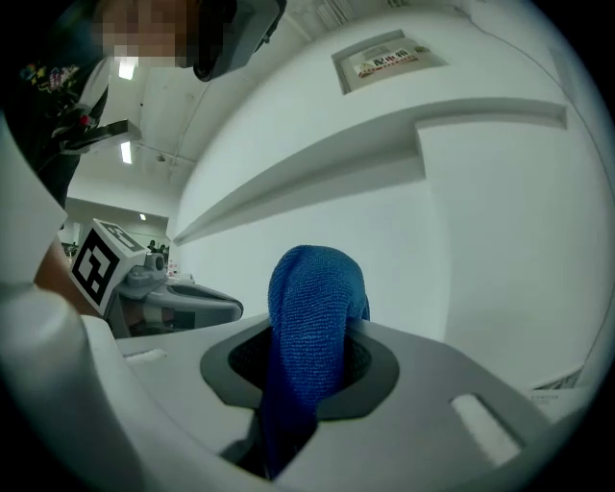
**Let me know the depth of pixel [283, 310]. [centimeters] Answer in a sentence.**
Seen from the camera, pixel [283, 310] lies at a depth of 8.1 centimeters.

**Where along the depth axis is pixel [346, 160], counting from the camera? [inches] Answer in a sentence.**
From the viewpoint of this photo, pixel [346, 160] is 22.4 inches away.

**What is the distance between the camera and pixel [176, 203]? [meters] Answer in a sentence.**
Along the camera's viewing axis, pixel [176, 203] is 3.271 meters out.

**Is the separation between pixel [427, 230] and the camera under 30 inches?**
yes

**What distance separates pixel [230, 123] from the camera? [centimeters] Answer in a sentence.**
Relative to the camera, pixel [230, 123] sits at a depth of 136.4 centimeters.

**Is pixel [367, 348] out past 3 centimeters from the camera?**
yes

